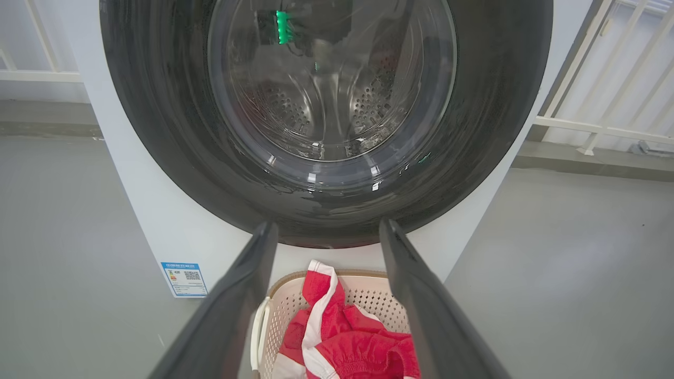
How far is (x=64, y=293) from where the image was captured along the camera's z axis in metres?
0.498

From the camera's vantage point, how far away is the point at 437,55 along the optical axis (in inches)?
13.43

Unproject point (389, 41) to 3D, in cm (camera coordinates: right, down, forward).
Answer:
(7.3, -22.0, 34.7)

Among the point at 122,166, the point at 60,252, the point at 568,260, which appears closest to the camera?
the point at 122,166

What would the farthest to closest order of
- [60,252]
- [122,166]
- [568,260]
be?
1. [568,260]
2. [60,252]
3. [122,166]

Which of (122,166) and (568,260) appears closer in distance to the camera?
(122,166)

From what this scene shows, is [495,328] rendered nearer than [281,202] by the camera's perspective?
No

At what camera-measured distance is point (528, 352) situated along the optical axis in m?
0.589

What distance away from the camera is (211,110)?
1.108 ft

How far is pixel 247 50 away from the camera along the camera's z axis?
33.4cm

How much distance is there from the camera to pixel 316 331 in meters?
0.456

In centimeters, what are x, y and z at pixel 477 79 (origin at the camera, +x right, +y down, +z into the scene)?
(19.0, -16.3, 33.8)

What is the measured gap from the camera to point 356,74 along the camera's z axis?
0.377 meters

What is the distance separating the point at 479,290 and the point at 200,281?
2.369ft

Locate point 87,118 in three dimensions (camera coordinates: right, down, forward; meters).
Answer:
(-0.988, -0.322, 0.959)

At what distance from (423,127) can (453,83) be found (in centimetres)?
7.3

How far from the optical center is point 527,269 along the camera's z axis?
0.828 m

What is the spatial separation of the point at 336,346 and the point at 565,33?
0.546 meters

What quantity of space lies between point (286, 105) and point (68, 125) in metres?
1.098

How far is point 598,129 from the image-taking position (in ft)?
4.087

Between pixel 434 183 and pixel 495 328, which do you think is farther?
pixel 495 328

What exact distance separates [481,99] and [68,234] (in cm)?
94.5
